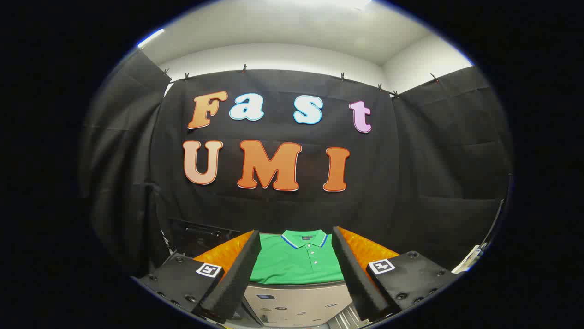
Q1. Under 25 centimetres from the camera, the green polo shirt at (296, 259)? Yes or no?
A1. no

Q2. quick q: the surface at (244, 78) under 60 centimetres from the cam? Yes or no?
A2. no

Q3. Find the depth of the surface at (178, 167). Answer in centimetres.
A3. 83.3

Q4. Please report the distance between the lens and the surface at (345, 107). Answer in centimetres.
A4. 96.4

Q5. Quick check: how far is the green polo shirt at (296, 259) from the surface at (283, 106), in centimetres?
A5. 96.2

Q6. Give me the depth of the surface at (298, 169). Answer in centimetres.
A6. 91.1

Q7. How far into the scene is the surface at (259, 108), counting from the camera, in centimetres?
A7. 90.6

